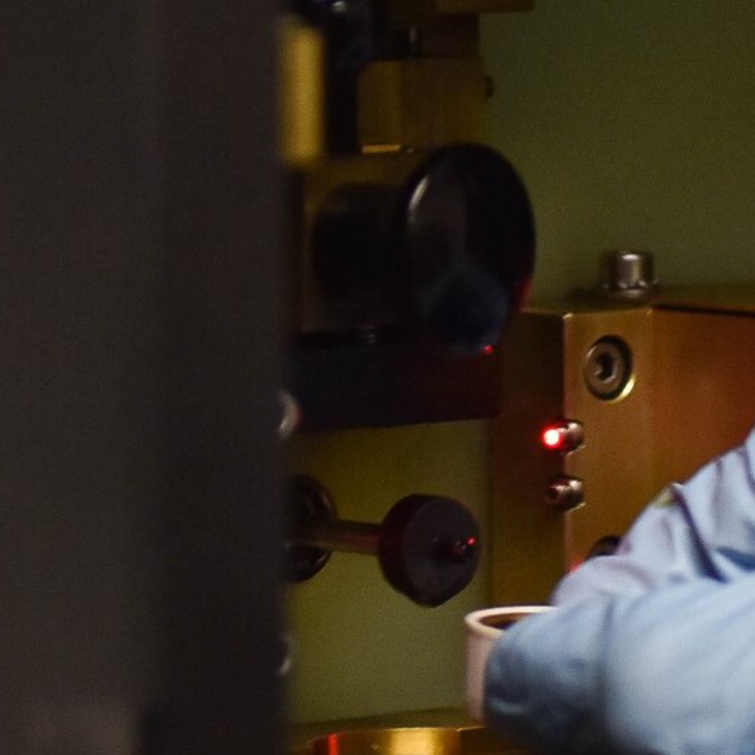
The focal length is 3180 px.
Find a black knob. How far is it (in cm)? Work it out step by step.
Pixel: (434, 244)
Edges: (313, 241), (533, 247)
Apparent size = sqrt((533 - 313)**2 + (247 - 241)**2) = 220 px
Actual size ~ 3.5 cm
Distance = focal length * actual size / apparent size = 3180 * 3.5 / 220 = 50.6 cm
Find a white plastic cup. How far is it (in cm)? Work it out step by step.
Pixel: (487, 644)
Edges: (468, 714), (508, 604)
Apparent size = sqrt((508 - 468)**2 + (714 - 604)**2) = 117 px
Actual size ~ 1.9 cm
Distance = focal length * actual size / apparent size = 3180 * 1.9 / 117 = 51.6 cm
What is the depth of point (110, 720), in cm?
35.6
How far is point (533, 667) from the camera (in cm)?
48.2
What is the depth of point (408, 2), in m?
0.545
